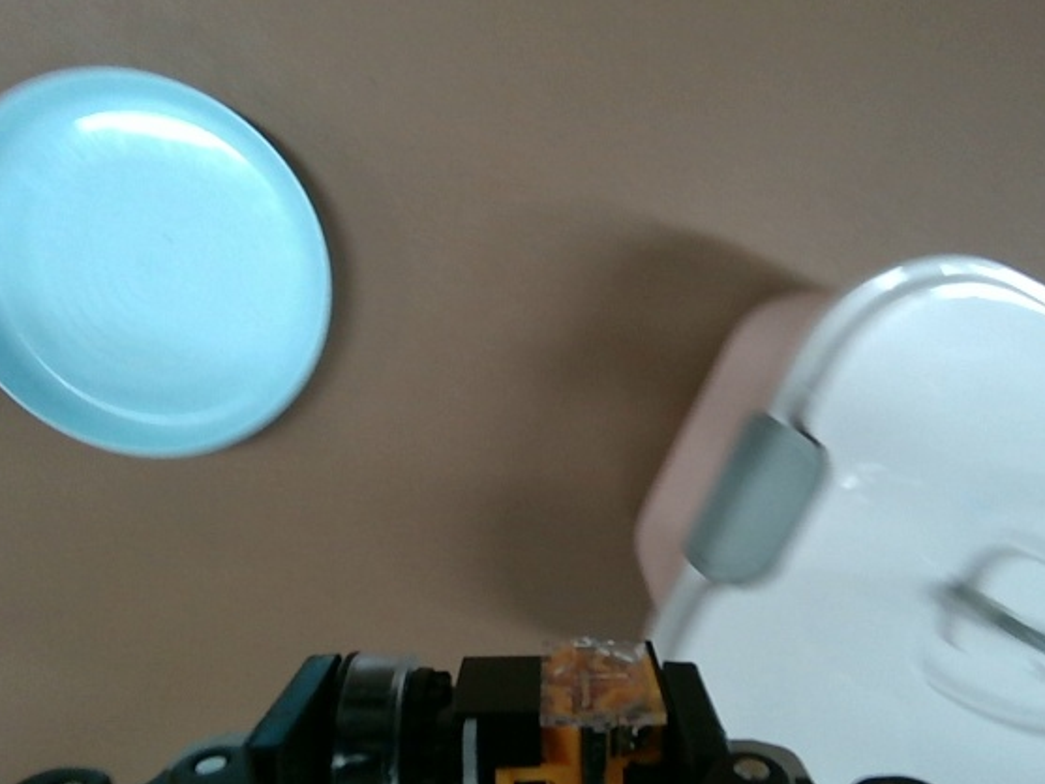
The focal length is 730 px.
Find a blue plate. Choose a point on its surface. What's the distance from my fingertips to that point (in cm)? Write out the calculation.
Where the fingertips would meet: pixel (500, 714), depth ≈ 16.4 cm
Blue plate: pixel (137, 280), depth ≈ 37.0 cm
Ahead = object depth − fingertip depth = 37.0 − 16.4 = 20.6 cm
Right of the fingertips ≈ -19.9 cm
Down from the fingertips ≈ -14.4 cm
Total distance = √(ahead² + right² + down²) = √(20.6² + (-19.9)² + (-14.4)²) = 32.1 cm
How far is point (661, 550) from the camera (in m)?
0.386
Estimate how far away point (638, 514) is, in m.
0.441
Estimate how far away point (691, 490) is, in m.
0.362
